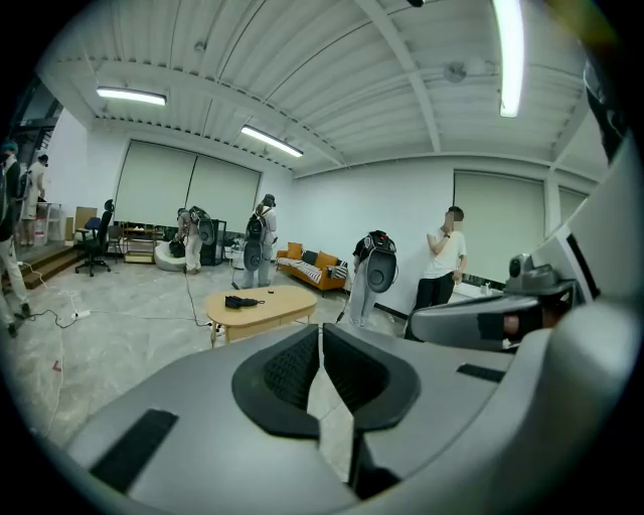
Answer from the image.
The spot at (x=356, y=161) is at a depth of 110 inches.
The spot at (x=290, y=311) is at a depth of 45 inches.
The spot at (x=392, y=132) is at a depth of 74 inches.
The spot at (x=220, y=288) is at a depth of 83 inches.
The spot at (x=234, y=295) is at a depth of 45 inches.
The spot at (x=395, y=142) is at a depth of 82 inches.
